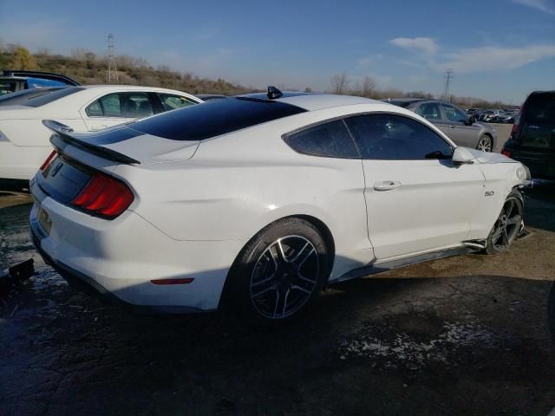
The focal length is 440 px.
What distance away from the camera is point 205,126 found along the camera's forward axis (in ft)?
9.68

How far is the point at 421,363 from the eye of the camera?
2611mm

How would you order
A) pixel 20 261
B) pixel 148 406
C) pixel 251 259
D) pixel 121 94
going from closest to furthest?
pixel 148 406 → pixel 251 259 → pixel 20 261 → pixel 121 94

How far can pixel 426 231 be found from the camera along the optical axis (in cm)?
357

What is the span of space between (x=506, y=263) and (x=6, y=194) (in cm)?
635

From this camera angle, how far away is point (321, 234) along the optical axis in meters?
2.94

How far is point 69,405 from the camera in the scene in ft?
7.05

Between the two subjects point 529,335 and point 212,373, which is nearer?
point 212,373

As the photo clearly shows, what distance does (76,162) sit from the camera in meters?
2.65

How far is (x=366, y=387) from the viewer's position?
2373mm

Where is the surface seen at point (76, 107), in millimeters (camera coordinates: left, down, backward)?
(2689, -1342, -5926)

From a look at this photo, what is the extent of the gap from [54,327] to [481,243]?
375 centimetres

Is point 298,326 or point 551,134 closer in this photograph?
point 298,326

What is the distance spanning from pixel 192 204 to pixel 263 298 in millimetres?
834

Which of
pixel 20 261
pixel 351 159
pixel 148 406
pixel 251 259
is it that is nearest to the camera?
pixel 148 406

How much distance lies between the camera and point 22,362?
246 cm

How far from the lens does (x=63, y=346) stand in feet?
8.65

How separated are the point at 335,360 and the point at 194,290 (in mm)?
922

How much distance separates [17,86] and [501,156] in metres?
10.3

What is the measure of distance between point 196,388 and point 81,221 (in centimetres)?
107

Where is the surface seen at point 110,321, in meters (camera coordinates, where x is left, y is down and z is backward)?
(1.11, 0.76, -2.95)

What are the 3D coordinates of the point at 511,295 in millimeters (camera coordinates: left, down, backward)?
(-1910, 719, -3615)

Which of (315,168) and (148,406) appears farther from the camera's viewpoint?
(315,168)
